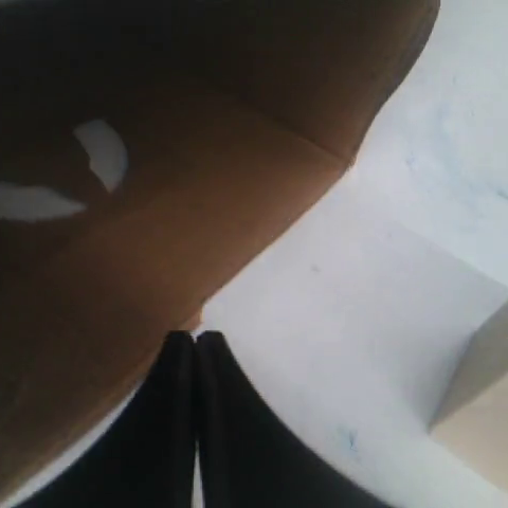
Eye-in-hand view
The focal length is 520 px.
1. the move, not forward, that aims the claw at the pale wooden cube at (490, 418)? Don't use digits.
eight centimetres right, three centimetres down
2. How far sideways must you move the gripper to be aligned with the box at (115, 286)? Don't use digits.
three centimetres left
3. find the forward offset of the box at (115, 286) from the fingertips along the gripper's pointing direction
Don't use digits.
seven centimetres
